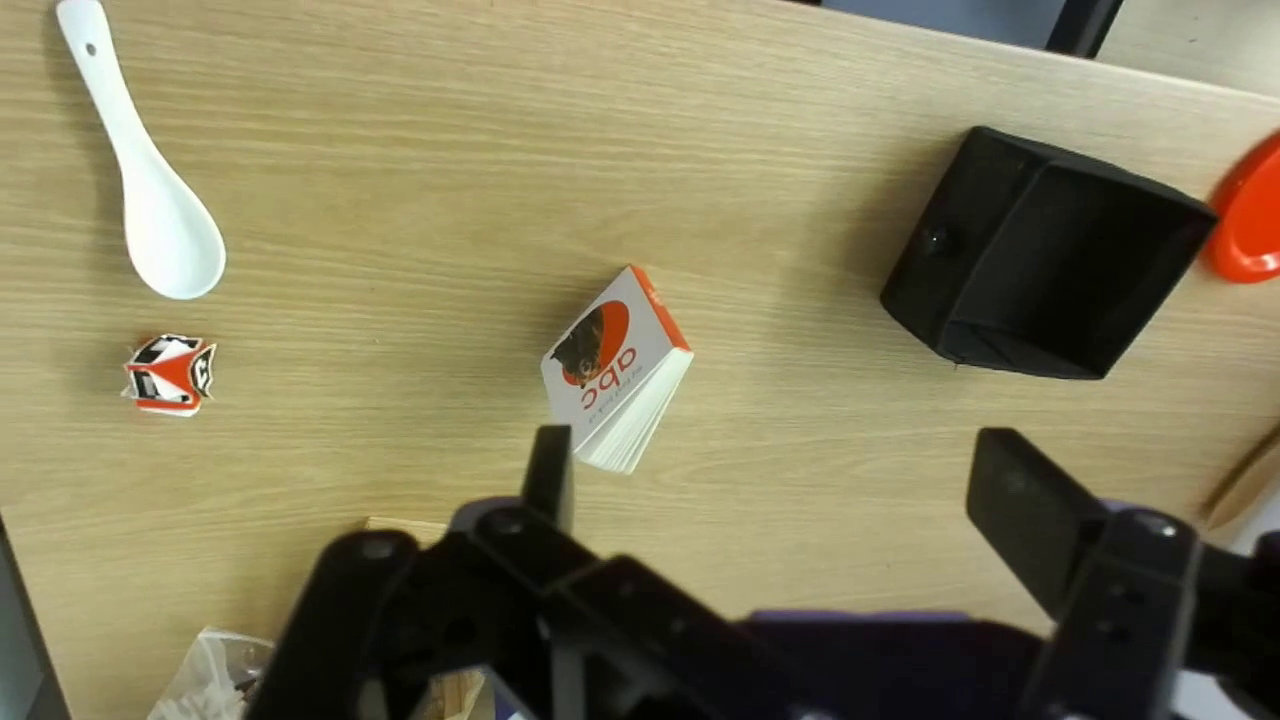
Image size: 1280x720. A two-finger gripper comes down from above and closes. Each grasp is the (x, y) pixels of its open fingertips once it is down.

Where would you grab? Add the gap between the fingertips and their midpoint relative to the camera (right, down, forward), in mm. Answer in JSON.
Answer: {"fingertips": [[957, 374], [997, 313]], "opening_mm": 53, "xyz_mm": [245, -14, 533]}

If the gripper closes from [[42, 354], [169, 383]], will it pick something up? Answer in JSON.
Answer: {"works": false, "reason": "finger_hits_object"}

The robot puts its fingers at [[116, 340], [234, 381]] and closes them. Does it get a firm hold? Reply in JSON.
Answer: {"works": true}

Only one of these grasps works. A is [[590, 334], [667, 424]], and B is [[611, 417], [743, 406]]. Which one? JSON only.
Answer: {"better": "A", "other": "finger_hits_object"}

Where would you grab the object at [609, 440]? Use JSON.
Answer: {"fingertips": [[565, 417], [689, 326]]}

